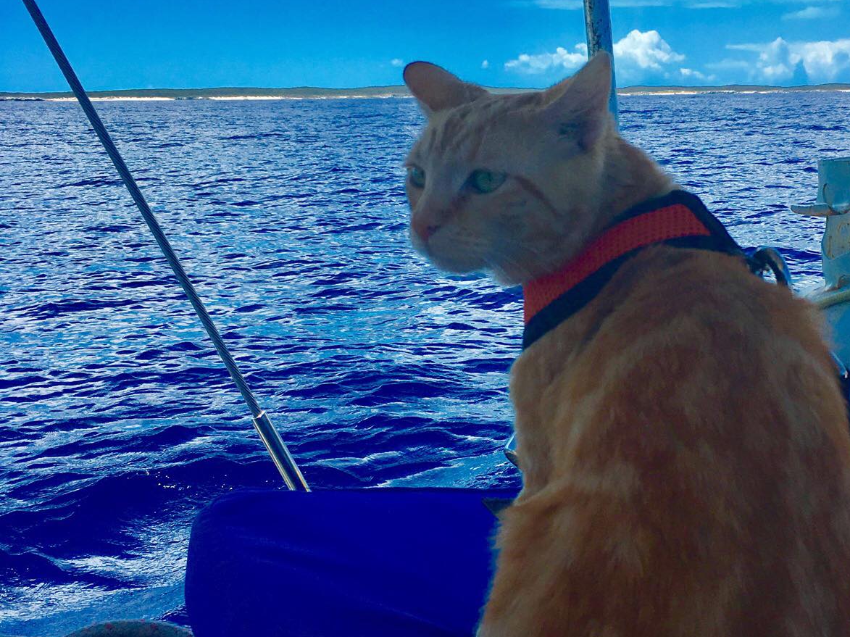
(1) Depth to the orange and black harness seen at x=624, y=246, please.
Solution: That's 65 cm.
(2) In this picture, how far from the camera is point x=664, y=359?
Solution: Approximately 55 cm.
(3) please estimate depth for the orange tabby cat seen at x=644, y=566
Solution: Estimated at 50 cm.
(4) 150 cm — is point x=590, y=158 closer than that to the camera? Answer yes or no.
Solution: Yes
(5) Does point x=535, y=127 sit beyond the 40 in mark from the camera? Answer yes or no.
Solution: No
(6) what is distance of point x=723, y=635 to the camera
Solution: Approximately 49 cm.
